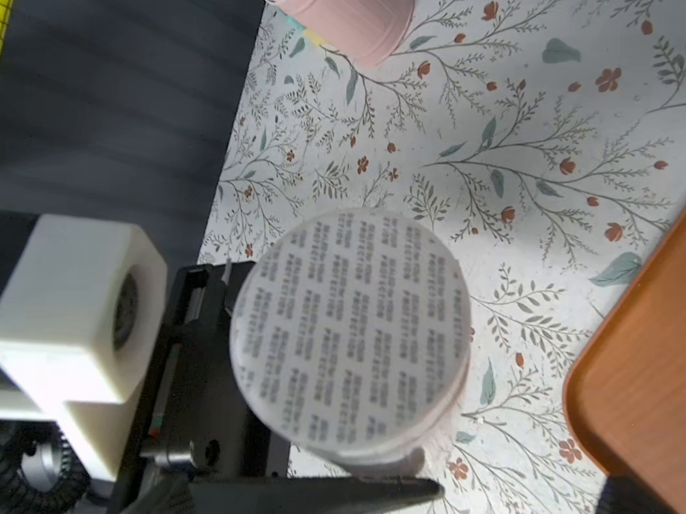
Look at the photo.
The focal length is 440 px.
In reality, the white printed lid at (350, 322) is 2.1 in wide.
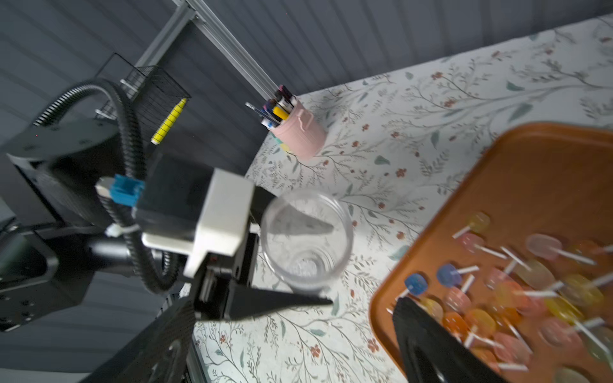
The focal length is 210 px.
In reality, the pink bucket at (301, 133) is 4.2 in wide.
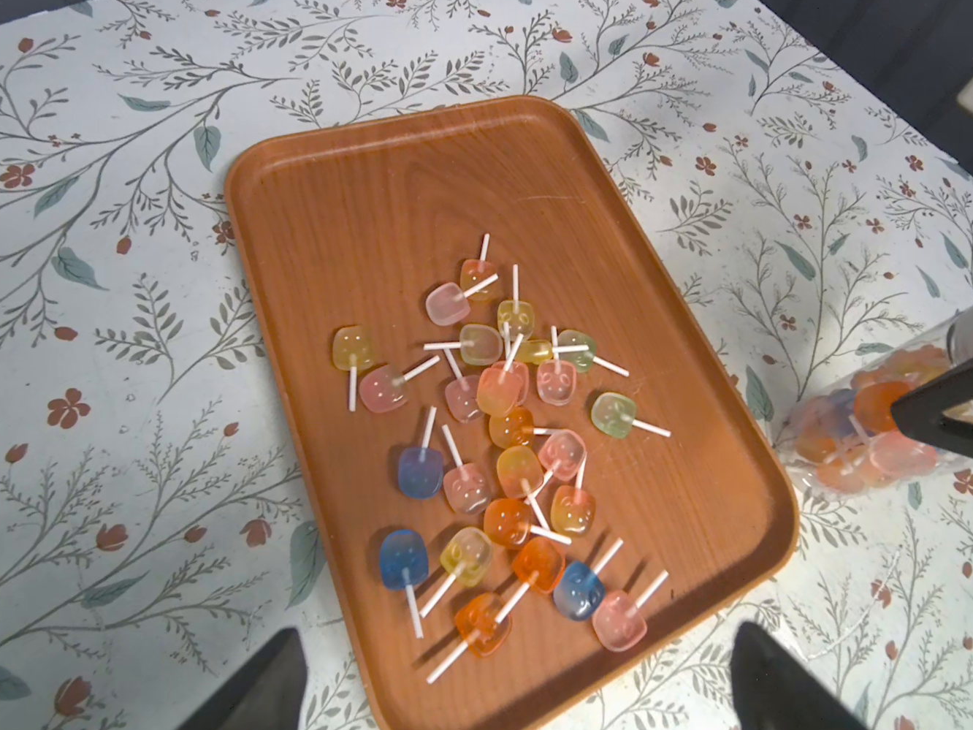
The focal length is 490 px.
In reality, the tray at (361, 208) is 8.9 in wide.
